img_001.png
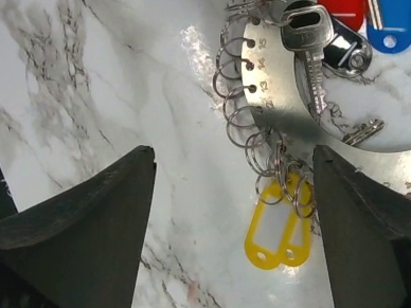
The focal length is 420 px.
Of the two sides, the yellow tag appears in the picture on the right.
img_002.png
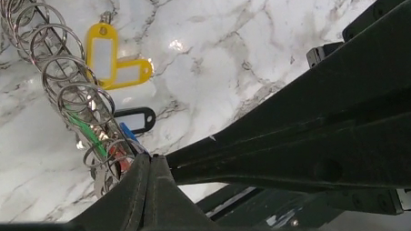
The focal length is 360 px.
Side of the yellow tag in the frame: left.
